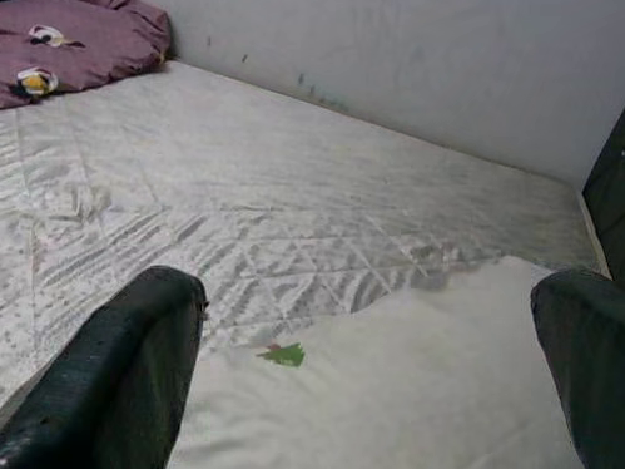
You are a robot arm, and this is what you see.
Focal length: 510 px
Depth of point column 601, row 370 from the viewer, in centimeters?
It's 7.8 cm away.

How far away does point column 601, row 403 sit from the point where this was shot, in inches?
About 3.1 in from the camera.

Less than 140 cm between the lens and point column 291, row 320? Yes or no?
yes

